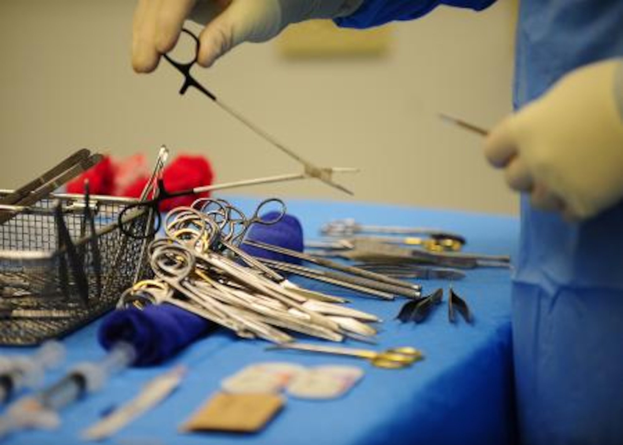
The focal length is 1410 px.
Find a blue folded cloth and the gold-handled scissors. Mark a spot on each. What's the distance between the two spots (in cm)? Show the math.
Blue folded cloth: pixel (152, 331), depth ≈ 136.5 cm
Gold-handled scissors: pixel (367, 354), depth ≈ 139.0 cm
Gap in the image plane ≈ 21.0 cm
Depth gap = 139.0 − 136.5 = 2.5 cm
Distance = √(gap in the image plane² + depth gap²) = √(21.0² + 2.5²) = 21.1 cm
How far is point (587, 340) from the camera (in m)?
1.40
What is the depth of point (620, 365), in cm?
140.0
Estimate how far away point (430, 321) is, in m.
1.54
